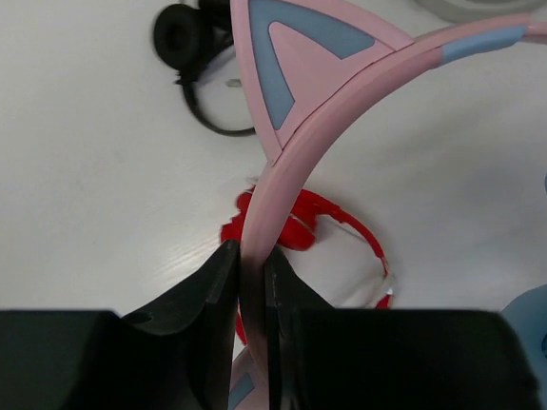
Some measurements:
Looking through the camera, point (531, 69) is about 39.6 cm away.
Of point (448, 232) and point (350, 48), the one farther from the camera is point (448, 232).
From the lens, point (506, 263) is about 39.8 cm away.
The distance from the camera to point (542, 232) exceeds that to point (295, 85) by 28.5 cm.
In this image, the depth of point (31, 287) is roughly 47.4 cm.
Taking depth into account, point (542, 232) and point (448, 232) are 9.4 cm apart.
